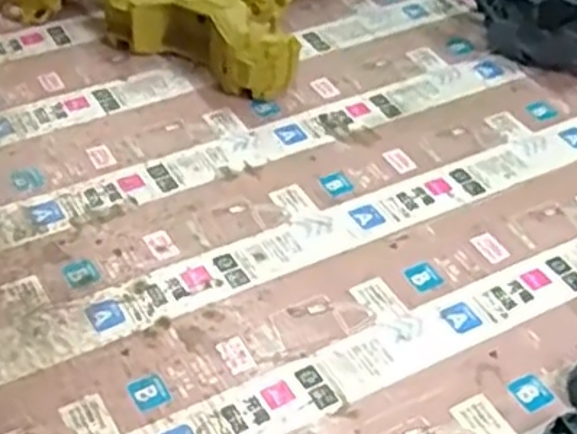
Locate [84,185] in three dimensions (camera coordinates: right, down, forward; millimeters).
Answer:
(-140, -22, 552)

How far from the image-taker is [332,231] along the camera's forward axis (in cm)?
54.6

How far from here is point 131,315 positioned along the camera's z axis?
1.547 feet

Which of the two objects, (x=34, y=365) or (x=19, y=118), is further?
(x=19, y=118)

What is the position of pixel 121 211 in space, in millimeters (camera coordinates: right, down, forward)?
(-112, -4, 537)

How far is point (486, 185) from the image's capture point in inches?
23.40

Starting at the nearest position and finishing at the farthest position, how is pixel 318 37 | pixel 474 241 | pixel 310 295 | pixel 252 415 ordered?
pixel 252 415 < pixel 310 295 < pixel 474 241 < pixel 318 37

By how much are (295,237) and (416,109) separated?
0.178 m

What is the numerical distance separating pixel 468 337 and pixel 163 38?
348 millimetres

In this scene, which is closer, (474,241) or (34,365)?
(34,365)

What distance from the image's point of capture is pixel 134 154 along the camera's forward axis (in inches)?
22.81

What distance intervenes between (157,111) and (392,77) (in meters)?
0.194

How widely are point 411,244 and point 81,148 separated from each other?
9.40 inches

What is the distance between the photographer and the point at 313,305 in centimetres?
49.5

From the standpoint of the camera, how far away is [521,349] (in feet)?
1.609

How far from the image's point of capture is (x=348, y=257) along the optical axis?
529mm

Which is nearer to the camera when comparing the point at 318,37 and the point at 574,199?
the point at 574,199

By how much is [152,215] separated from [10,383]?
15.6cm

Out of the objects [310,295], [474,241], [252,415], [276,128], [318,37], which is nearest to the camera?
[252,415]

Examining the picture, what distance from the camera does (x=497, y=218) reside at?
1.867ft

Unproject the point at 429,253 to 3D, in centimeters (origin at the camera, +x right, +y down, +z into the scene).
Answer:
(9.0, 2.4, 54.1)

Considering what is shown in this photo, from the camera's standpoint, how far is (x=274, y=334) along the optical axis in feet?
1.564

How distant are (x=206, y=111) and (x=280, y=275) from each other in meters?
0.171
